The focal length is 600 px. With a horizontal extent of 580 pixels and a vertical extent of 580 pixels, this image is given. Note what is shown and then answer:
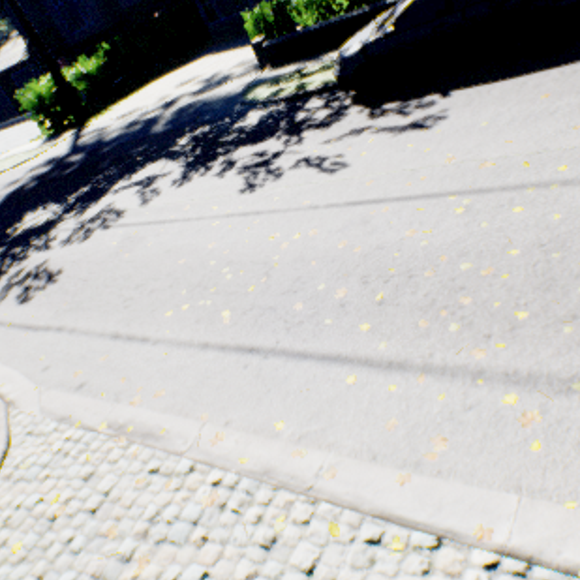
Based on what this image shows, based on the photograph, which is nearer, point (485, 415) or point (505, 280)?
point (485, 415)

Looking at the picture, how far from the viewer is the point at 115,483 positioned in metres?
5.40

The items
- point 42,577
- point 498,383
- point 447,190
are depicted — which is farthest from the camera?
point 447,190

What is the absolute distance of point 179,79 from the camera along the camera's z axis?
2402 cm

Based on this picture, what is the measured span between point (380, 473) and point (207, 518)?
1.32m

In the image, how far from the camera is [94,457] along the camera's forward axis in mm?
5816

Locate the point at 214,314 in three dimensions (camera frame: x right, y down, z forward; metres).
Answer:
(-0.88, 0.23, 7.02)

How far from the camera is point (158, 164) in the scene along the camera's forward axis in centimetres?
1376

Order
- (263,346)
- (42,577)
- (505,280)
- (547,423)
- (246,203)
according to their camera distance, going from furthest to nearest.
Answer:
(246,203) > (263,346) > (505,280) > (42,577) > (547,423)

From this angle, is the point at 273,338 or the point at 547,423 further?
the point at 273,338

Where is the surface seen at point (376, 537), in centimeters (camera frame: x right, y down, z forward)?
(52, 147, 401)

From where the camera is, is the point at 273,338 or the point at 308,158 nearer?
the point at 273,338

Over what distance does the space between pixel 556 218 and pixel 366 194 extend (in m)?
2.66

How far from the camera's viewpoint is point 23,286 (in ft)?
35.3

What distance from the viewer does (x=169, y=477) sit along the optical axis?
518 cm

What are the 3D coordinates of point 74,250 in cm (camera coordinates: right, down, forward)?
(-407, -79, 1117)

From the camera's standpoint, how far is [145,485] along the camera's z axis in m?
5.23

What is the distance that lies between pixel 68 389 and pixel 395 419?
409 centimetres

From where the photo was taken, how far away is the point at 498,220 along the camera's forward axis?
6140 millimetres

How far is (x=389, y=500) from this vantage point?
164 inches

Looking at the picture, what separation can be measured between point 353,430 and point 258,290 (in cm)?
267

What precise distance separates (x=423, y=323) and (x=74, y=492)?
3.37 meters

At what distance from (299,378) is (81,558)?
2156 mm
